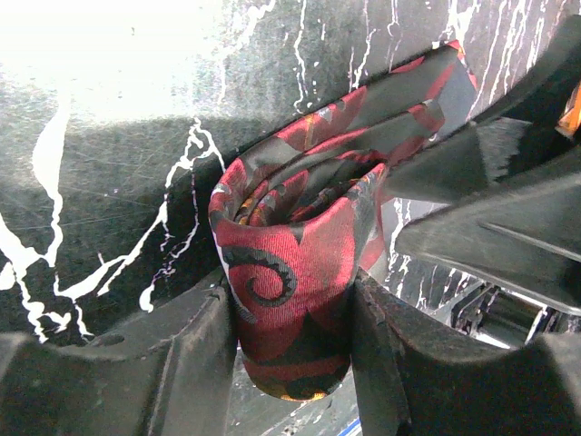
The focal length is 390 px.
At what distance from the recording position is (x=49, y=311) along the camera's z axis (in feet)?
0.393

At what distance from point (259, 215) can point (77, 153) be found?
0.056m

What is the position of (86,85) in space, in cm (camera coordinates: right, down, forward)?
(-5.6, -3.6, 10.8)

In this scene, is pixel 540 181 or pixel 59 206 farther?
pixel 540 181

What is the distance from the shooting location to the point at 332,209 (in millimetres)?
111

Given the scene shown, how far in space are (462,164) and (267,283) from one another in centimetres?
14.3

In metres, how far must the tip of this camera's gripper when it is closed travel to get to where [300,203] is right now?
0.025

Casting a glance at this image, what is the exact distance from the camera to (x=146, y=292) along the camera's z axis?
0.142 meters

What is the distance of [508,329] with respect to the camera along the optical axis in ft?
1.497

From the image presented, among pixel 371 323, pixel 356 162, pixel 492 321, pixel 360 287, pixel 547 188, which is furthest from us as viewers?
pixel 492 321

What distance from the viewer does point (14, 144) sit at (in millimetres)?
101

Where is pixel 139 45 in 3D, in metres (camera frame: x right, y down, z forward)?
(-0.044, -0.050, 0.114)

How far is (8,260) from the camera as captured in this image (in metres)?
0.108

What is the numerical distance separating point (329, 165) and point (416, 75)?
0.094 m

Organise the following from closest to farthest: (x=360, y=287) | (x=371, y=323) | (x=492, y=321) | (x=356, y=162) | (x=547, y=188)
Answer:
(x=371, y=323) → (x=360, y=287) → (x=547, y=188) → (x=356, y=162) → (x=492, y=321)

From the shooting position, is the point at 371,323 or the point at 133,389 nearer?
the point at 133,389

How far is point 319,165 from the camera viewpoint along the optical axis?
162mm

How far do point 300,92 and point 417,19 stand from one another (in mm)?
92

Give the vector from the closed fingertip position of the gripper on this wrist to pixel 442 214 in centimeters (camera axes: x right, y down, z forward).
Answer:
(6.0, -2.0, 0.7)

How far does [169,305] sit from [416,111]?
7.05 inches

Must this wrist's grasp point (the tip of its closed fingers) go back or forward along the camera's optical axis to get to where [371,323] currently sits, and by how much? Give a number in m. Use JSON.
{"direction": "back", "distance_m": 0.060}

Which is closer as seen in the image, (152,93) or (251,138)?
(152,93)

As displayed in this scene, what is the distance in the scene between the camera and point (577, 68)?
17.7 centimetres

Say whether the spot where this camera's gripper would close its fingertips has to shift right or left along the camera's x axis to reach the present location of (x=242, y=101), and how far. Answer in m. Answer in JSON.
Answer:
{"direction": "left", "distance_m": 0.018}

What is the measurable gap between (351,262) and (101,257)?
0.261 ft

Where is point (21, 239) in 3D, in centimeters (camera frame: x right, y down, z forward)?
(-7.4, 0.6, 10.8)

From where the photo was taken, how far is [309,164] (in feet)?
0.532
